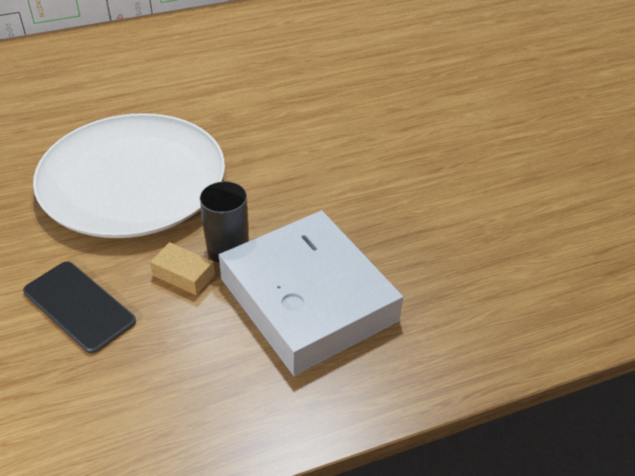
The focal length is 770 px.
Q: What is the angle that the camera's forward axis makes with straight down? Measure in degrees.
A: 45 deg.
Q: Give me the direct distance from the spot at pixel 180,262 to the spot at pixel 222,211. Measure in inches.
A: 3.7 inches.
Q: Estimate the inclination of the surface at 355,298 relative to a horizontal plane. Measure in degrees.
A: 0 deg.
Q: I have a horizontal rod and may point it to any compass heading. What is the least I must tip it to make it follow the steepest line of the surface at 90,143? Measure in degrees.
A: 31 deg.
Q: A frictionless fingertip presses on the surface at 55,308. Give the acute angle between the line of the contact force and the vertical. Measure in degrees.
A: 0 deg.
